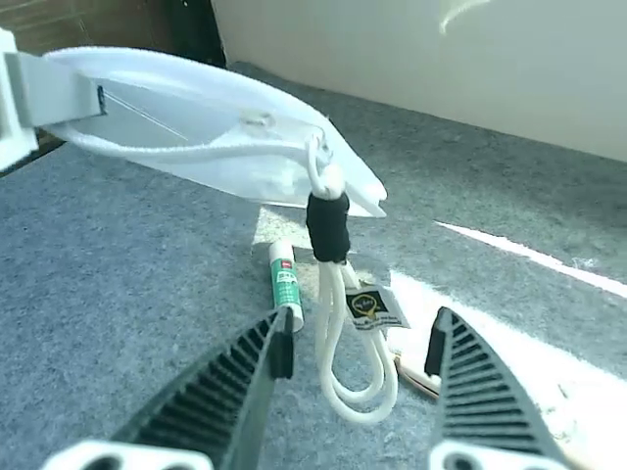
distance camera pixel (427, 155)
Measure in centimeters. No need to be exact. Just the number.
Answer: 46
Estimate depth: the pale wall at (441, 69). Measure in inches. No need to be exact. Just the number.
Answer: 19
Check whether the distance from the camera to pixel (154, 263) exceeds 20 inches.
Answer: No.
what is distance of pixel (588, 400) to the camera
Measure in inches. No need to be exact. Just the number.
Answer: 10
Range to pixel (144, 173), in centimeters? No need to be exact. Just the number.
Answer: 51
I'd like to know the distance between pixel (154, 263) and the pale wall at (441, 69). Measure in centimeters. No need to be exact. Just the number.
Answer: 36
